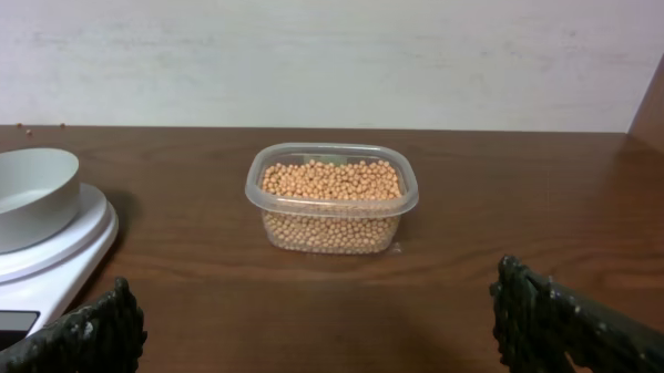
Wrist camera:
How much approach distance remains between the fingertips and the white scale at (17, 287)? Approximately 15.0 centimetres
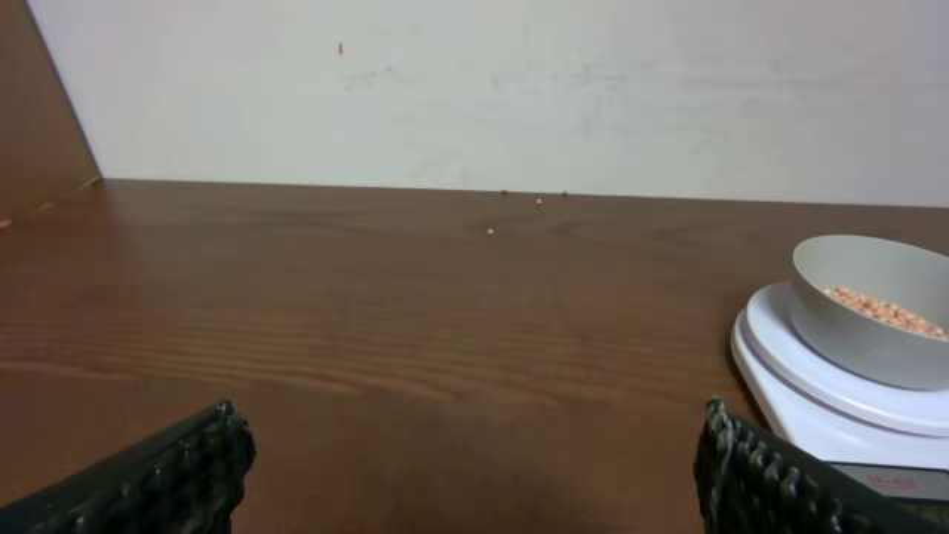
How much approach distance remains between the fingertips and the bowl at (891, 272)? Approximately 22.8 centimetres
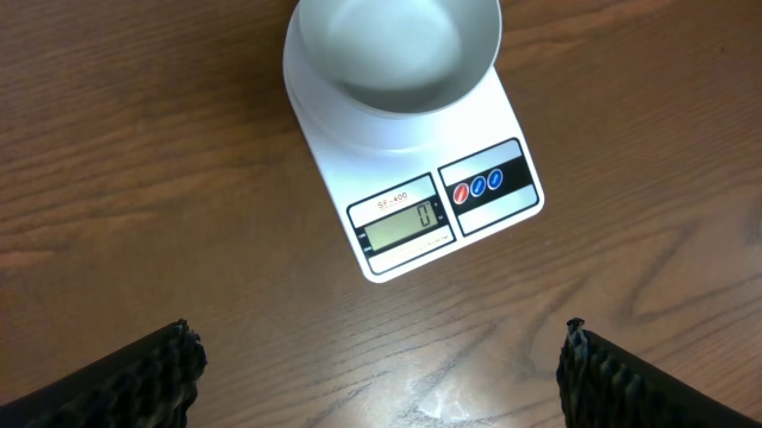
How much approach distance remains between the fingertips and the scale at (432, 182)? Approximately 19.7 centimetres
